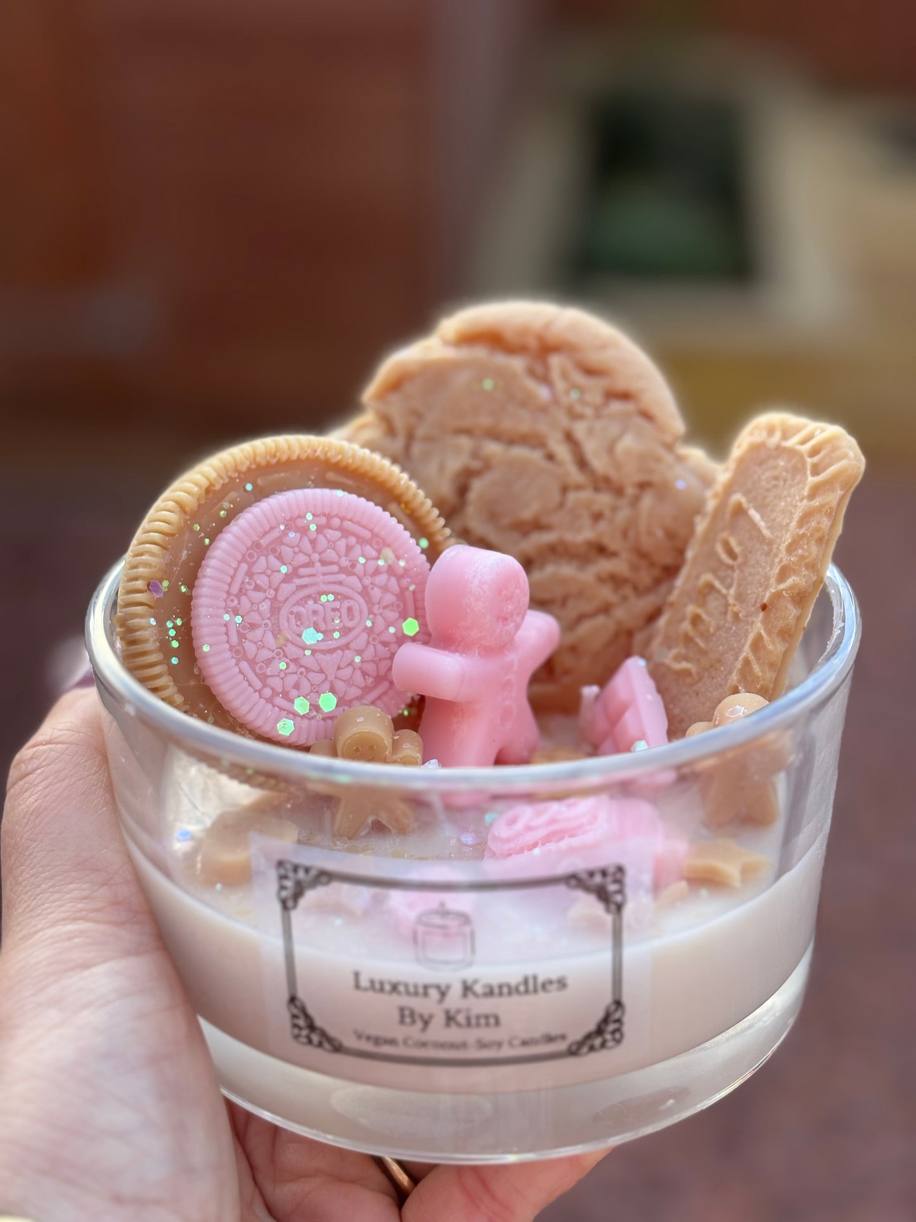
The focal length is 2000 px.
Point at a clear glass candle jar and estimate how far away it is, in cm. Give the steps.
Location: (478, 935)
Endpoints: (160, 929), (814, 910)
Apparent size = sqrt((814 - 160)**2 + (929 - 910)**2) = 654 px
Physical size ~ 9.1 cm
Distance = focal length * physical size / apparent size = 2000 * 9.1 / 654 = 27.8 cm
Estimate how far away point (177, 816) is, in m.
0.290
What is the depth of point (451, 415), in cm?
33.7
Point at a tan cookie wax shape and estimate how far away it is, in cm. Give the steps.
Location: (548, 467)
Endpoints: (452, 320), (646, 621)
Apparent size = sqrt((646 - 452)**2 + (621 - 320)**2) = 358 px
Physical size ~ 6.0 cm
Distance = focal length * physical size / apparent size = 2000 * 6.0 / 358 = 33.5 cm
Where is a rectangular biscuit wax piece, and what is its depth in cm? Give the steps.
Location: (754, 565)
Endpoints: (676, 736), (817, 425)
Apparent size = sqrt((817 - 676)**2 + (736 - 425)**2) = 341 px
Physical size ~ 5.4 cm
Distance = focal length * physical size / apparent size = 2000 * 5.4 / 341 = 31.7 cm
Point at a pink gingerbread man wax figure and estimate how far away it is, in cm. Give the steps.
Location: (478, 660)
Endpoints: (473, 765), (480, 548)
Apparent size = sqrt((480 - 473)**2 + (765 - 548)**2) = 217 px
Physical size ~ 3.3 cm
Distance = focal length * physical size / apparent size = 2000 * 3.3 / 217 = 30.4 cm
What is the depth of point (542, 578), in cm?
33.6
